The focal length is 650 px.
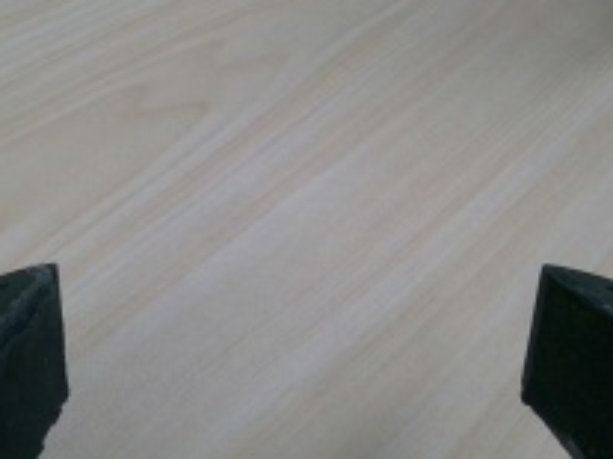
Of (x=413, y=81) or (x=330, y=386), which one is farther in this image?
(x=413, y=81)

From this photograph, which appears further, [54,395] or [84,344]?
[84,344]

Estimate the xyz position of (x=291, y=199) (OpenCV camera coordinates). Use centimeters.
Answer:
(-0.5, -0.9, 20.3)

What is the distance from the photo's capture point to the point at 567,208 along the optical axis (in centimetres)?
21.7

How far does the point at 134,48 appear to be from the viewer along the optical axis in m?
0.24

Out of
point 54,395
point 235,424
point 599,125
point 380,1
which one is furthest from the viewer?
point 380,1

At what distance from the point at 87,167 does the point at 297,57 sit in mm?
93

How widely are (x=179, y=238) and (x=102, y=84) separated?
0.243 feet

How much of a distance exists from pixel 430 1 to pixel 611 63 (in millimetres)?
76

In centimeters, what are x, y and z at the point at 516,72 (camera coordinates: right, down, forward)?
(8.0, -6.0, 26.0)

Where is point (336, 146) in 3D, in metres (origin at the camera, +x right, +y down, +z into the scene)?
(0.009, -0.028, 0.221)

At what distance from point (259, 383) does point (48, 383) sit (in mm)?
80

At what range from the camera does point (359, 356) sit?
0.17m

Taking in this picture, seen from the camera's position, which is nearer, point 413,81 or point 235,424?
point 235,424

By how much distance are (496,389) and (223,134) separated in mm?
116

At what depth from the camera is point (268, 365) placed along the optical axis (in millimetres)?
166

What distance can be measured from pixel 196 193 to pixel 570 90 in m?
0.15

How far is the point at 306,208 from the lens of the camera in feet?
0.66

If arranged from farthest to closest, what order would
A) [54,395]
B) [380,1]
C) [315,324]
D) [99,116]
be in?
1. [380,1]
2. [99,116]
3. [315,324]
4. [54,395]

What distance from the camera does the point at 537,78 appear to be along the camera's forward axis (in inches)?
10.18

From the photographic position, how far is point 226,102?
0.23m

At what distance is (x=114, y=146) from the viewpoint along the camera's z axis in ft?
0.68

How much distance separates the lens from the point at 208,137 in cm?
21.6
